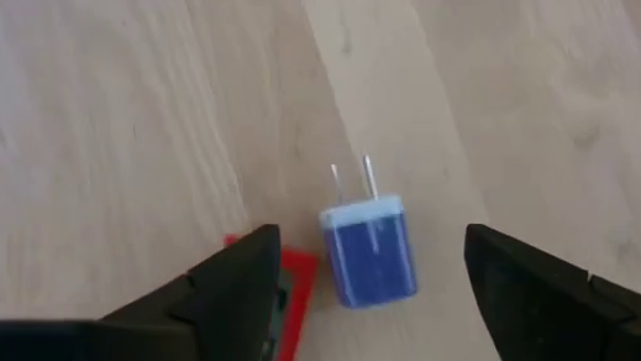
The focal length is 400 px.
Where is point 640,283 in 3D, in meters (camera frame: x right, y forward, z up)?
(0.136, 0.165, -0.044)

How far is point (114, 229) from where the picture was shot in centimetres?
16.2

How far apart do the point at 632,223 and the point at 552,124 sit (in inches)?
2.15

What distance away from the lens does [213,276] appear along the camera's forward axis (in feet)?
0.245

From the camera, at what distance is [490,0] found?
17.6 centimetres

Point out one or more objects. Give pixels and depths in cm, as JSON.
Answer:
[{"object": "red block", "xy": [284, 317], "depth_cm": 14.7}, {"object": "blue plug adapter", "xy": [367, 254], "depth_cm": 13.5}]

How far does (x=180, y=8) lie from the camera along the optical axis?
0.171 m

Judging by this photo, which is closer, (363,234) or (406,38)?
(363,234)

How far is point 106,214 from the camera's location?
0.162 m

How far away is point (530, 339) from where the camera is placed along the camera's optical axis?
0.250 feet

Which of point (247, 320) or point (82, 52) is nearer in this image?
point (247, 320)

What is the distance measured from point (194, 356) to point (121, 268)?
0.118 meters

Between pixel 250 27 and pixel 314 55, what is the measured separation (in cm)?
3.0

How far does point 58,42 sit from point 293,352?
158 millimetres

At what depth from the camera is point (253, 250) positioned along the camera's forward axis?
8.7 cm

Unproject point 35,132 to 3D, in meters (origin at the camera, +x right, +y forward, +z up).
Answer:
(-0.116, 0.165, 0.019)

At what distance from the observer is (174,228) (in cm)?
16.3

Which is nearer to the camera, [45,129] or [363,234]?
[363,234]
